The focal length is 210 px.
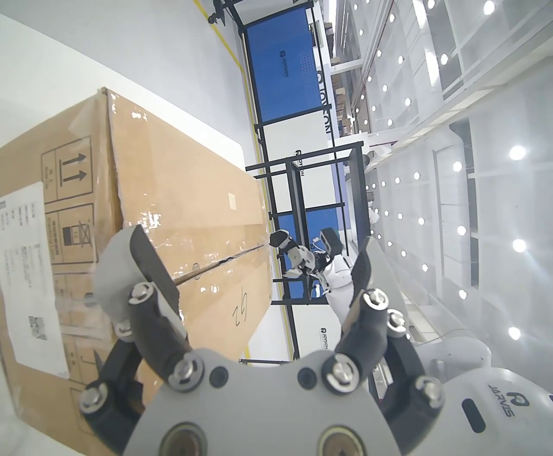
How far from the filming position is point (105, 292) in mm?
78

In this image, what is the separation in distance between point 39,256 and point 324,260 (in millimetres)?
541

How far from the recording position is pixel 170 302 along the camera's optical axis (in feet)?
0.28

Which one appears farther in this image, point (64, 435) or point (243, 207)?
point (243, 207)

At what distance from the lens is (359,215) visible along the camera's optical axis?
3.525 ft

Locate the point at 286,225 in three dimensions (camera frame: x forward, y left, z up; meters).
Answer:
(3.281, -0.347, 0.096)

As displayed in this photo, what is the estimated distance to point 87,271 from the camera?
114mm

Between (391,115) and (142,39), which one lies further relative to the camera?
(391,115)

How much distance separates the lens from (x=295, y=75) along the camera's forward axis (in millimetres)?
2880

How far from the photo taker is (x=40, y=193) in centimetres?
12.3

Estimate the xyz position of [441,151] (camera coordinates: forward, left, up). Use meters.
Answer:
(4.319, -3.895, 1.755)

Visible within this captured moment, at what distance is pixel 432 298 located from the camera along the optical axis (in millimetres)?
4963

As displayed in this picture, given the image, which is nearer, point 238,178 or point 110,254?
point 110,254

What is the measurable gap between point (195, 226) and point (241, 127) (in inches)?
110.64

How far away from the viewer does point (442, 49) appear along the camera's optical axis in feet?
11.47

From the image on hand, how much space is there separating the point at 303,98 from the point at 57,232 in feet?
11.33

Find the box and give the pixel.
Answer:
(181, 185)

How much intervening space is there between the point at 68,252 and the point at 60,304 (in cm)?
3.4
